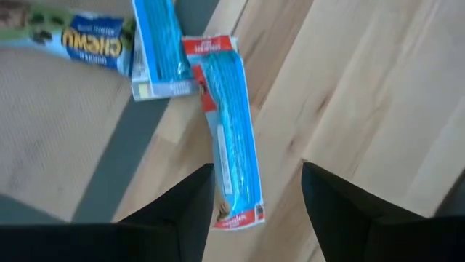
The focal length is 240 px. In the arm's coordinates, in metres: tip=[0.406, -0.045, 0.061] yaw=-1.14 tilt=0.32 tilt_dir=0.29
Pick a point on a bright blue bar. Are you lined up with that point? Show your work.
Bright blue bar: at (232, 157)
Where the gripper would land: (248, 156)
Offset right in the image ≈ -0.011 m
Offset up in the image ≈ 0.000 m
Image right, in the arm's axes = (cos(yaw), sin(yaw)) = (cos(-1.14), sin(-1.14)) = (0.418, -0.909)
Image up, in the arm's axes = (-sin(yaw), cos(yaw)) = (0.909, 0.418)
Move = offset right · image right + offset up · image up = -0.011 · (0.418, -0.909) + 0.000 · (0.909, 0.418) = (-0.005, 0.010) m
New position = tip + move = (0.406, -0.045) + (-0.005, 0.010) = (0.401, -0.035) m
Length of the move = √((-0.005)² + 0.010²) = 0.011 m
Lined up (within 0.02 m)? 0.011 < 0.02, so yes
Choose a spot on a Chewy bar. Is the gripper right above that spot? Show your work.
Chewy bar: at (69, 40)
Where the gripper would land: (248, 156)
Offset right in the image ≈ -0.114 m
Offset up in the image ≈ 0.073 m
Image right, in the arm's axes = (cos(yaw), sin(yaw)) = (cos(-1.14), sin(-1.14)) = (0.418, -0.909)
Image up, in the arm's axes = (-sin(yaw), cos(yaw)) = (0.909, 0.418)
Move = offset right · image right + offset up · image up = -0.114 · (0.418, -0.909) + 0.073 · (0.909, 0.418) = (0.019, 0.134) m
New position = tip + move = (0.406, -0.045) + (0.019, 0.134) = (0.425, 0.089) m
Length of the move = √(0.019² + 0.134²) = 0.135 m
Lined up (within 0.02 m)? 0.135 ≥ 0.02, so no
